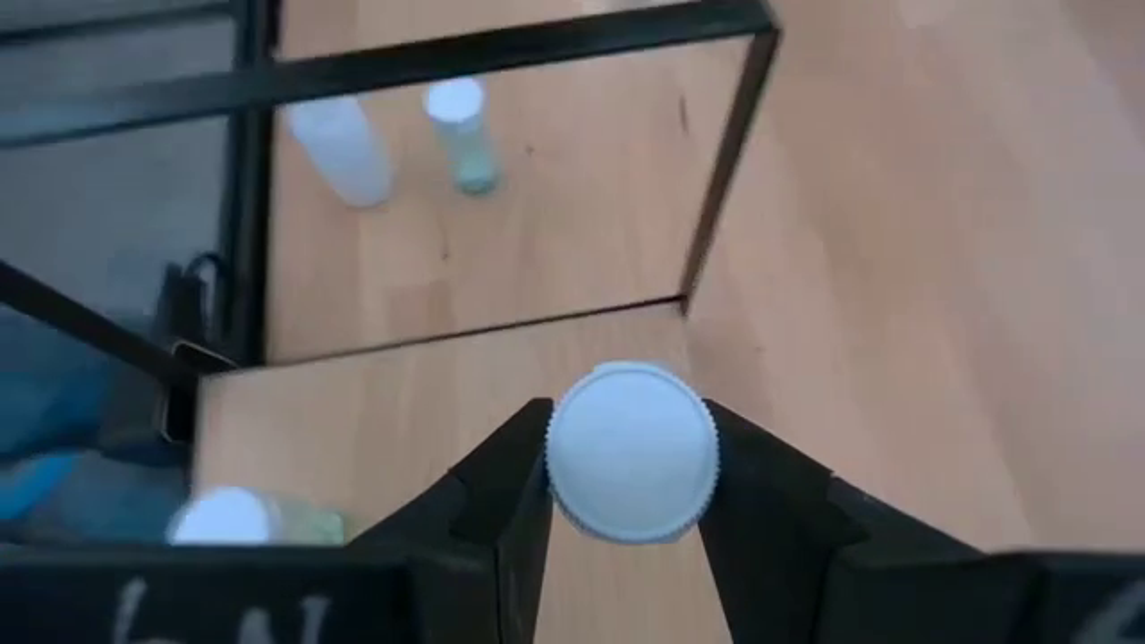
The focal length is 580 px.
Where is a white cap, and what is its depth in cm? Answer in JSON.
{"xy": [630, 444], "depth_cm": 8.7}
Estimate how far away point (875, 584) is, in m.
0.05
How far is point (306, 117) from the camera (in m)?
0.26
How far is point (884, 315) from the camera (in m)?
0.28
